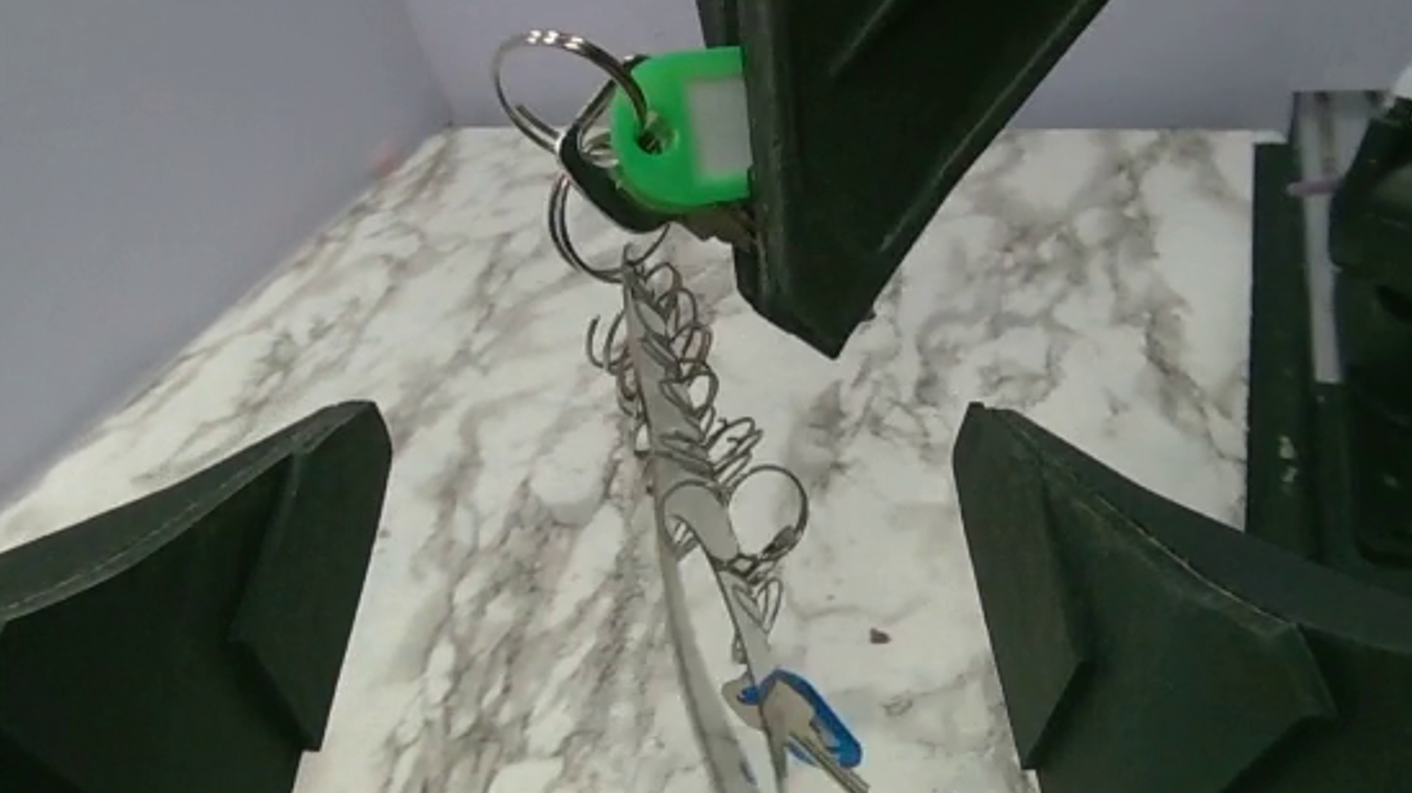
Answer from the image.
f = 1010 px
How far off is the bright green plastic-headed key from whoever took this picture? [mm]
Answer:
About 144mm.
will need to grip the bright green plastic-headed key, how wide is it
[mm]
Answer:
About 19mm.
